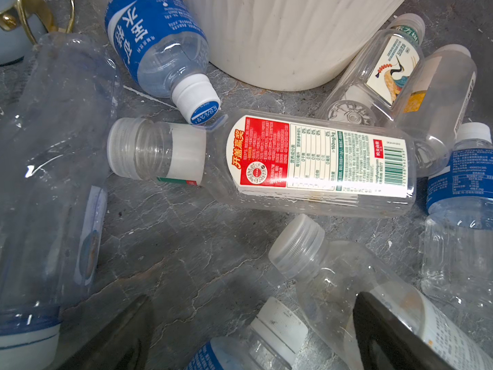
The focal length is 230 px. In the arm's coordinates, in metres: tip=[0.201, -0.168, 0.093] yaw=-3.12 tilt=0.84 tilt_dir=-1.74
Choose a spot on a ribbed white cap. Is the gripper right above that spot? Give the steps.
Ribbed white cap: pixel (277, 323)
Going straight down, the gripper lands at: (230, 293)
Gap right in the picture ~ 0.023 m
Gap up in the picture ~ -0.012 m
Picture right, in the arm's axes = (cos(yaw), sin(yaw)) = (cos(-3.12), sin(-3.12)) = (-1.000, -0.022)
Picture up, in the arm's axes = (-sin(yaw), cos(yaw)) = (0.022, -1.000)
Move = gap right * picture right + gap up * picture up = 0.023 * (-1.000, -0.022) + (-0.012) * (0.022, -1.000) = (-0.023, 0.011) m
Target = tip + move = (0.201, -0.168) + (-0.023, 0.011) = (0.178, -0.157) m
Distance to move = sqrt((-0.023)**2 + 0.011**2) = 0.025 m
Lined up (within 0.02 m)? 0.025 >= 0.02, so no
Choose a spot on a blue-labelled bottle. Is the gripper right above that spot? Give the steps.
Blue-labelled bottle: pixel (156, 37)
Going straight down, the gripper lands at: (230, 293)
Gap right in the picture ~ -0.061 m
Gap up in the picture ~ 0.150 m
Picture right, in the arm's axes = (cos(yaw), sin(yaw)) = (cos(-3.12), sin(-3.12)) = (-1.000, -0.022)
Picture up, in the arm's axes = (-sin(yaw), cos(yaw)) = (0.022, -1.000)
Move = gap right * picture right + gap up * picture up = -0.061 * (-1.000, -0.022) + 0.150 * (0.022, -1.000) = (0.064, -0.149) m
Target = tip + move = (0.201, -0.168) + (0.064, -0.149) = (0.265, -0.317) m
Distance to move = sqrt(0.064**2 + (-0.149)**2) = 0.162 m
Lined up (within 0.02 m)? 0.162 >= 0.02, so no
